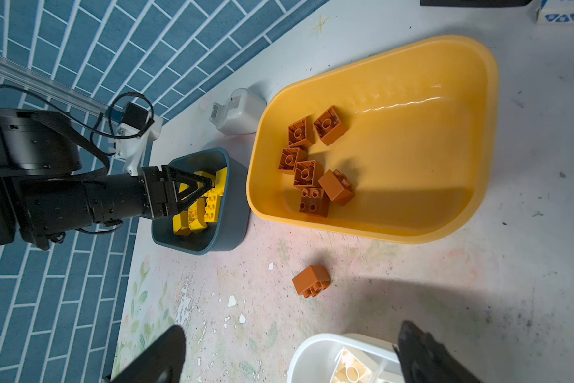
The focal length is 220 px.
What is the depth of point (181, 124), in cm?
64.9
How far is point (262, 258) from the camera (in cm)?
34.7
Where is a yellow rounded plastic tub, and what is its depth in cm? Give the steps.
Pixel: (415, 98)
Endpoints: (263, 114), (492, 149)
Apparent size = √((492 - 263)² + (149 - 114)²) = 232 px
True size ≈ 24.8 cm
Depth = focal length × true size / apparent size = 220 × 24.8 / 232 = 23.5 cm
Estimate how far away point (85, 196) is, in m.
0.247
